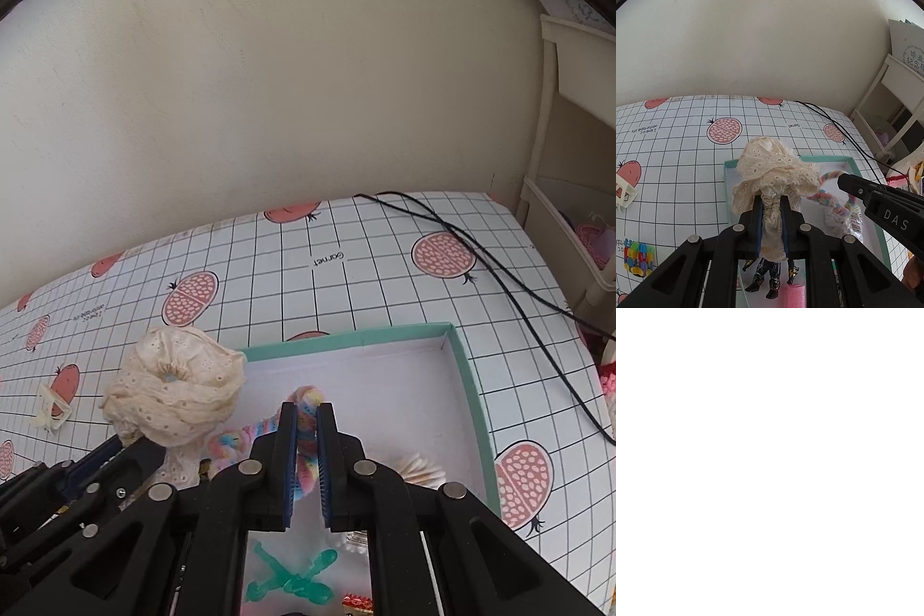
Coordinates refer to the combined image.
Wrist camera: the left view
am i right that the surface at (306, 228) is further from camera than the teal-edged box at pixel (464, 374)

Yes.

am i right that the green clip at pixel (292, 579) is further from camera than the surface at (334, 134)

No.

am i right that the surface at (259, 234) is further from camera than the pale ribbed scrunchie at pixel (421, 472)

Yes.

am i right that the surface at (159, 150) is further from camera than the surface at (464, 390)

Yes.

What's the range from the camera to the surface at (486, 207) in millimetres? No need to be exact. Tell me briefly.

Depth: 280 millimetres.

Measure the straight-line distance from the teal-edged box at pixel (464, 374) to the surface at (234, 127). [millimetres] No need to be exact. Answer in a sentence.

It comes to 335 millimetres.

